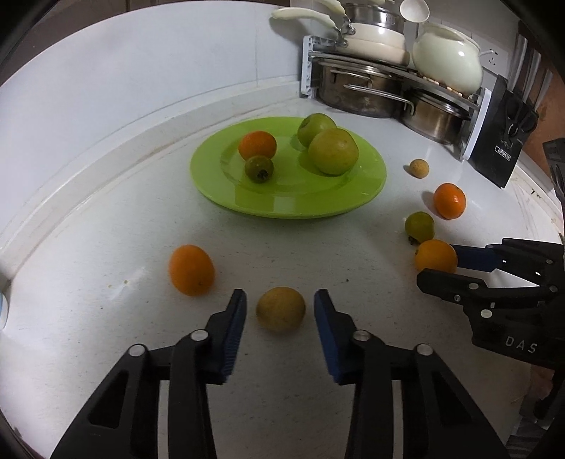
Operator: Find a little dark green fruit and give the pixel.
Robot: (260,168)
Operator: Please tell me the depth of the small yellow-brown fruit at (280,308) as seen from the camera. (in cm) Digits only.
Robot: 11.7
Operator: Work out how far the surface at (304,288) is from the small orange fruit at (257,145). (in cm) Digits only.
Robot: 15.2
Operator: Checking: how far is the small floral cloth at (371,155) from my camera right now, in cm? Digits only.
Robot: no small floral cloth visible
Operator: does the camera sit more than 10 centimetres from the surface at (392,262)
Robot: yes
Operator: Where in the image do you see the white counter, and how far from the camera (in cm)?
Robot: (106,317), 12.5 centimetres
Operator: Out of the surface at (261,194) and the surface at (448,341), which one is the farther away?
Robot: surface at (261,194)
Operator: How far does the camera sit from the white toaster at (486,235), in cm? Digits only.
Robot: not in frame
